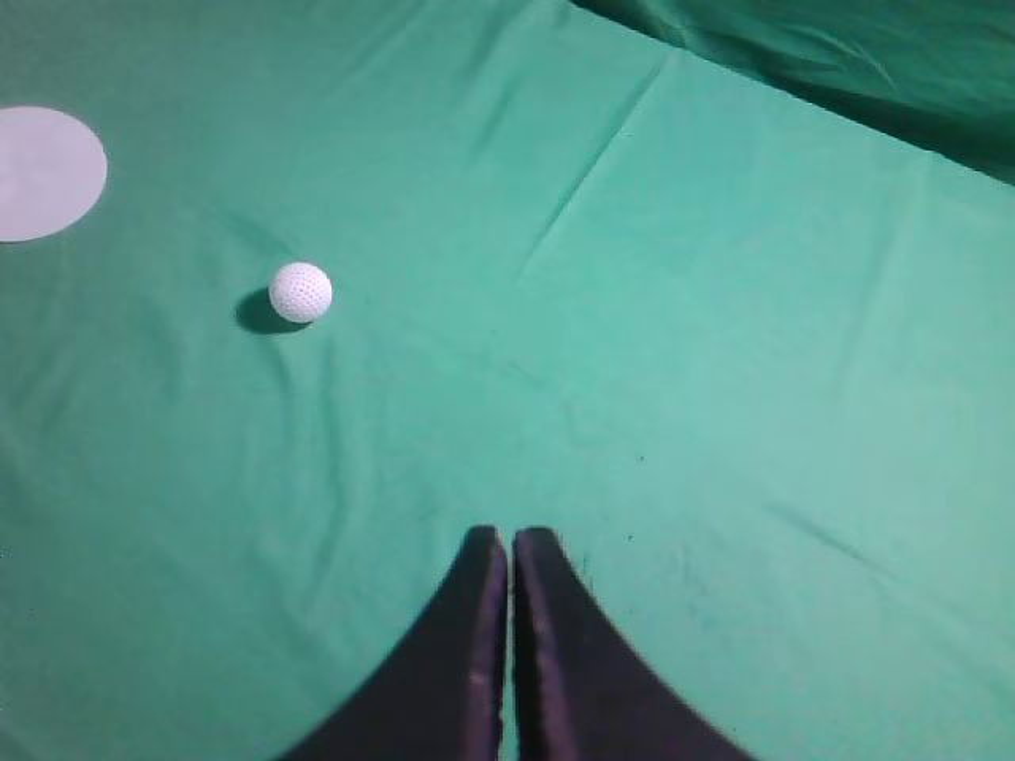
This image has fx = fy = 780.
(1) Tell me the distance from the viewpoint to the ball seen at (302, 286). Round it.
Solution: 52 centimeters
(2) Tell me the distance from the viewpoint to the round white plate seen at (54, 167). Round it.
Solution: 61 centimeters
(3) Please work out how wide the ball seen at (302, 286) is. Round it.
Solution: 4 centimeters
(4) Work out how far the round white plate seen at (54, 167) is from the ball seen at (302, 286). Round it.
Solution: 25 centimeters
